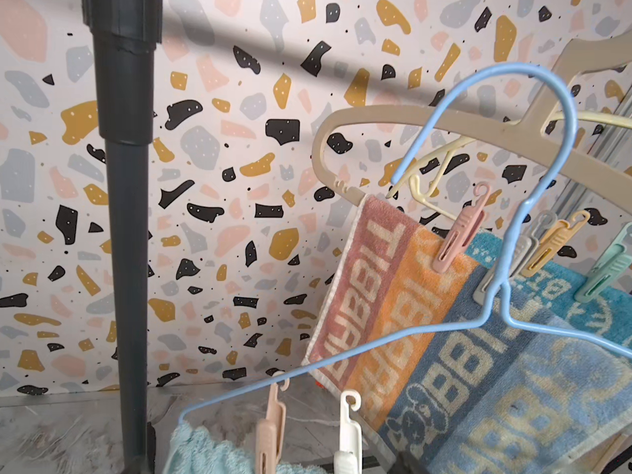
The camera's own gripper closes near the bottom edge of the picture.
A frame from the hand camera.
end effector lateral offset to the mint green clothespin at column 604, row 268: right 29.7 cm
measured fingertip distance to the yellow-orange clothespin at column 556, row 242: 34.2 cm
fingertips to the mint green clothespin at column 604, row 268 along approach axis: 20.7 cm
the pink clothespin at column 462, row 235 depth along approach from the fingertips: 19.5 cm
